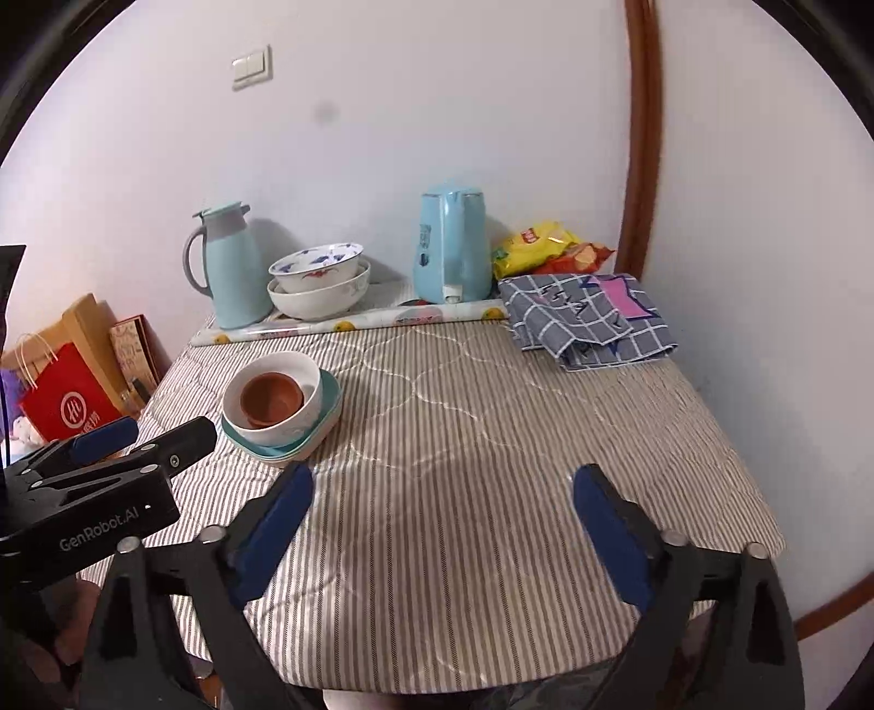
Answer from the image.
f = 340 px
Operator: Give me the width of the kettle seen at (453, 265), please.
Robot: 12.2 centimeters.
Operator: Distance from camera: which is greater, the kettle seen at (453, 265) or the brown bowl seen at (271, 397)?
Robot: The kettle.
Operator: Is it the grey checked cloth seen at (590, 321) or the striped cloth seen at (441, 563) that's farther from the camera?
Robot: The grey checked cloth.
